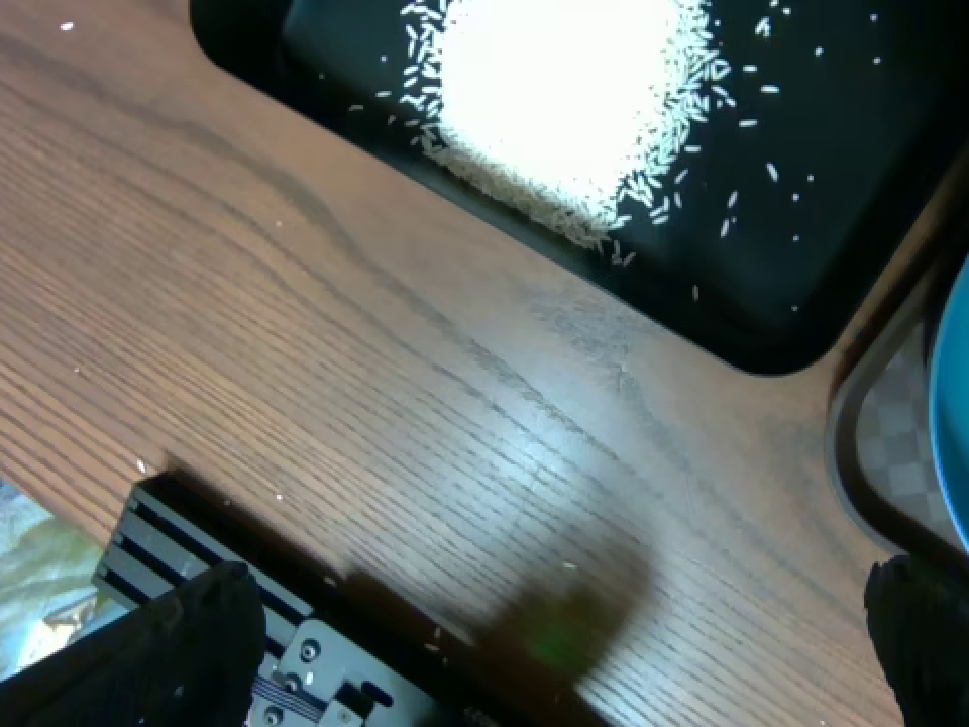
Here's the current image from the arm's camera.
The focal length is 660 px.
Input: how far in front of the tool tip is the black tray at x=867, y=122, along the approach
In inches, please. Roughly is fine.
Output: 7 inches.
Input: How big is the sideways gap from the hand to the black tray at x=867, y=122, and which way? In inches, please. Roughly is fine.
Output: Right 4 inches.
